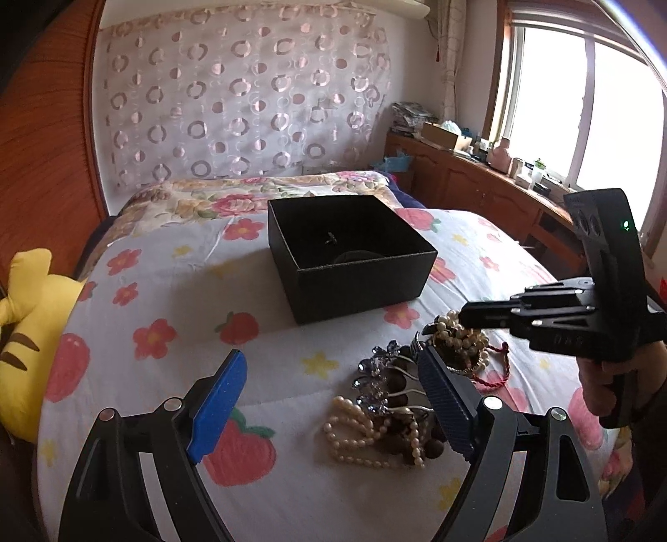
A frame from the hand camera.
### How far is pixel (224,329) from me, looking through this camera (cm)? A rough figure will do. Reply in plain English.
Along the camera's viewing axis, pixel (224,329) is 20 centimeters out.

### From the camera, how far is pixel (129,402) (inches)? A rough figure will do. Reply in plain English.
The depth of pixel (129,402) is 5 inches.

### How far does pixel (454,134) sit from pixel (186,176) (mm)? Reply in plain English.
Between pixel (186,176) and pixel (454,134), the distance is 2009 millimeters.

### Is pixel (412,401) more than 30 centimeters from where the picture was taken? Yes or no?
no

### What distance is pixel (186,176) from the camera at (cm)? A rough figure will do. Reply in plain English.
The distance between the lens and pixel (186,176) is 166 centimeters.

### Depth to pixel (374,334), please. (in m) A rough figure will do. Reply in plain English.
The camera sees pixel (374,334) at a depth of 0.21 meters.

